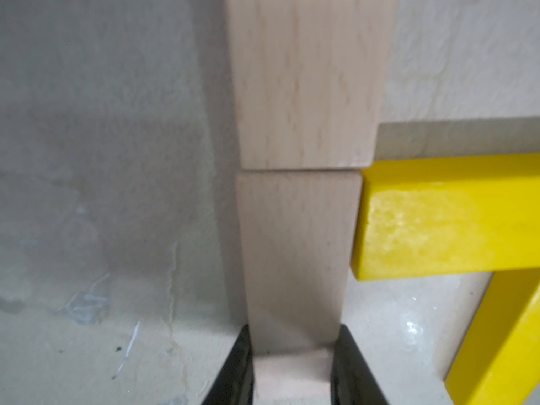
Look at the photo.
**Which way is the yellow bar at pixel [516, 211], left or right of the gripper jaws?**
right

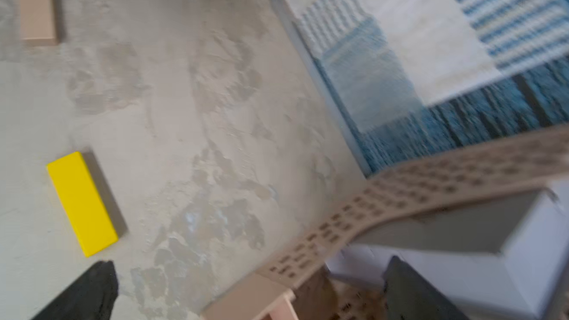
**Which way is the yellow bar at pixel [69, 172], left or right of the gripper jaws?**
left

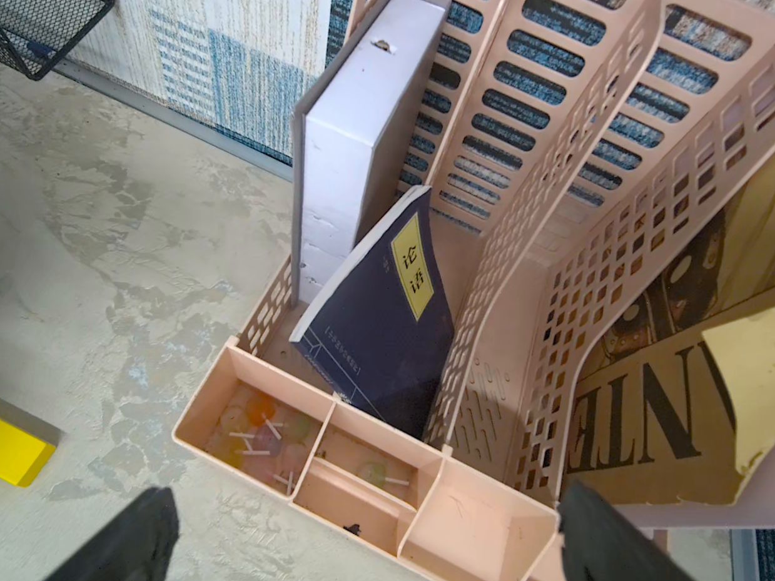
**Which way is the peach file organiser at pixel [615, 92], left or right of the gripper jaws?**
right

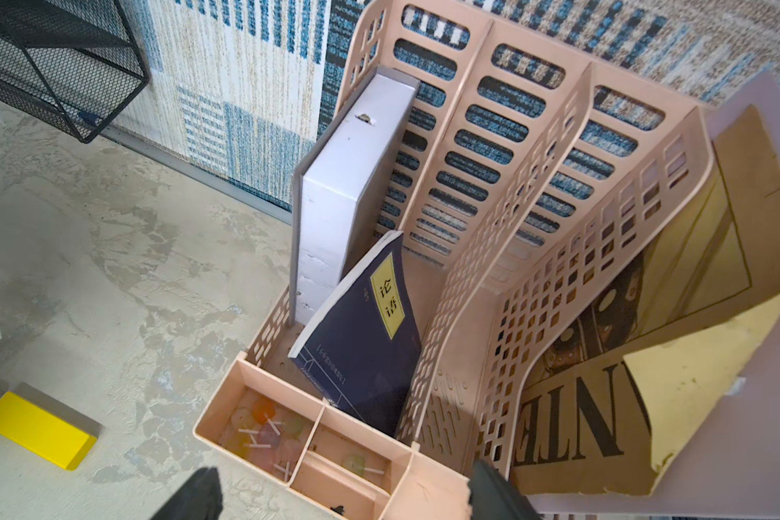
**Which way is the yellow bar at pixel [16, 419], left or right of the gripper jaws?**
left

